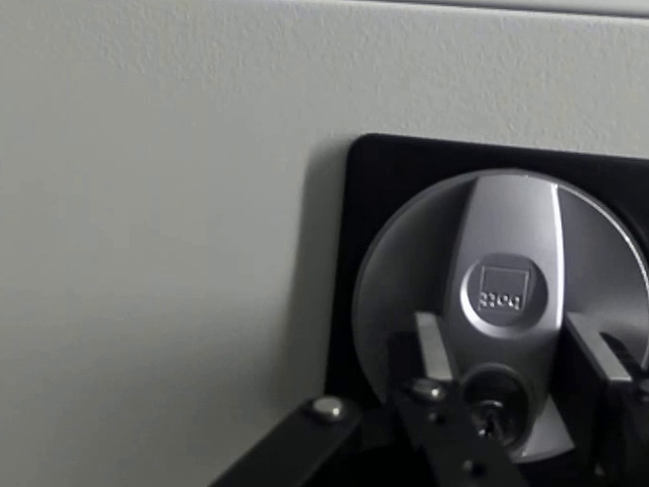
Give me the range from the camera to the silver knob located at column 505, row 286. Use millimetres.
158
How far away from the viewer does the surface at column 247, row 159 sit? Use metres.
0.182
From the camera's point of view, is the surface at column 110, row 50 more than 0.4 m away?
No
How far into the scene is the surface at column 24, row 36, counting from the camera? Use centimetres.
19.6
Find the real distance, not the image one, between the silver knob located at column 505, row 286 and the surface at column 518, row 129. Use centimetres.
4.0
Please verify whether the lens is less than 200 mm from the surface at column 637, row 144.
Yes
